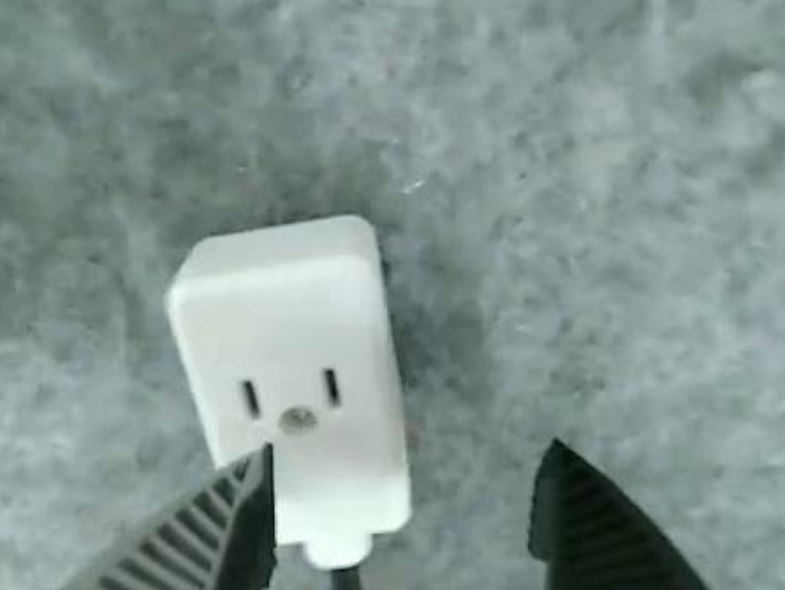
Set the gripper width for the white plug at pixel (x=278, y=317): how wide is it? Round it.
3 cm
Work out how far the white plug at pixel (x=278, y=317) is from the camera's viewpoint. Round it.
11 cm
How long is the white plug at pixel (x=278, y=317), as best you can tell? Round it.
6 cm
